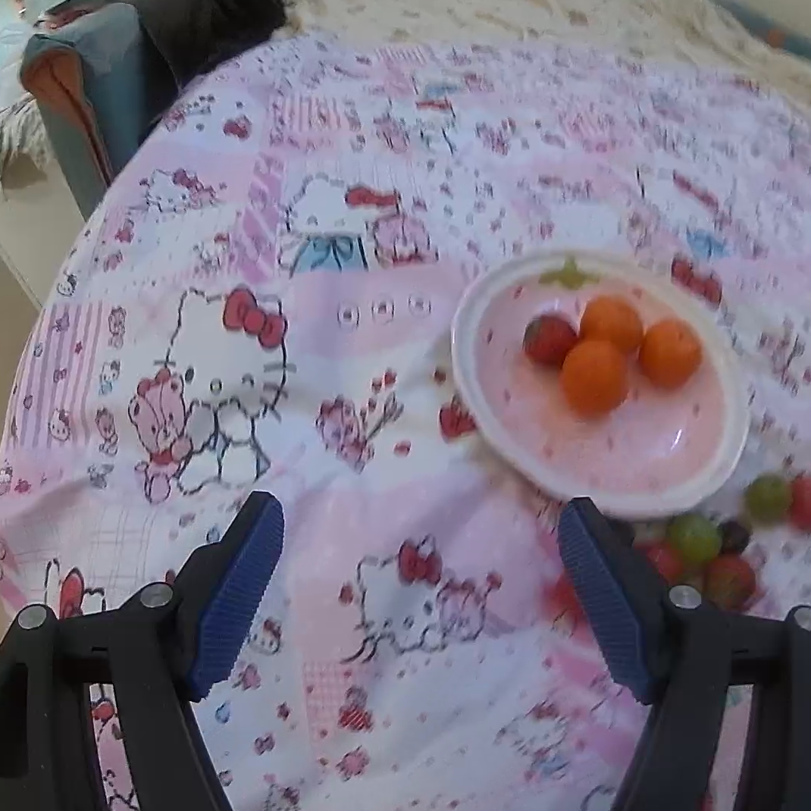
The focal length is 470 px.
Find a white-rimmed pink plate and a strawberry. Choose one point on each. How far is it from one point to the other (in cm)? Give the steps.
White-rimmed pink plate: pixel (644, 456), depth ≈ 25.3 cm
Strawberry: pixel (549, 340), depth ≈ 26.8 cm
Gap in the image plane ≈ 8.9 cm
Depth gap = 26.8 − 25.3 = 1.5 cm
Straight-line distance = √(gap in the image plane² + depth gap²) = √(8.9² + 1.5²) = 9.0 cm
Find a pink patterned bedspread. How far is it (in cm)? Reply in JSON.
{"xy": [341, 259], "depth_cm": 29.8}
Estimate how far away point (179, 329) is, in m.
0.256
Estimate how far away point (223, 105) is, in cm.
36.7
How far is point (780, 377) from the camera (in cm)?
27.5
